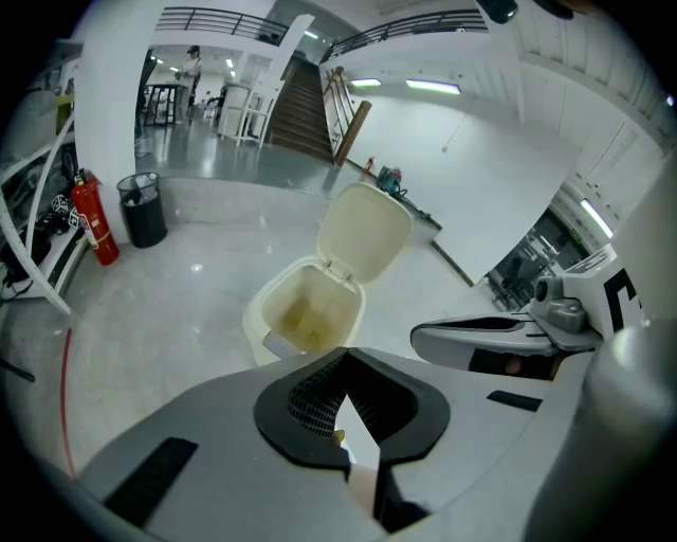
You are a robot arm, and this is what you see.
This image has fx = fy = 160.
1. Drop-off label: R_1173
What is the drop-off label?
R_1173
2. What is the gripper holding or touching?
Something thin and white, seemingly
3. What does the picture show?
A fisheye view from a robot or gripper shows an open cream bin on a pale floor in a large indoor space with stairs, shelves and a fire extinguisher.
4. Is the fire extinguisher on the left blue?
No, the fire extinguisher on the left is red.
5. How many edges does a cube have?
12 edges
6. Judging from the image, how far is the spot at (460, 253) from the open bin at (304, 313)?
The straight-line distance between the spot at (460, 253) and the open bin at (304, 313) is 277 cm.
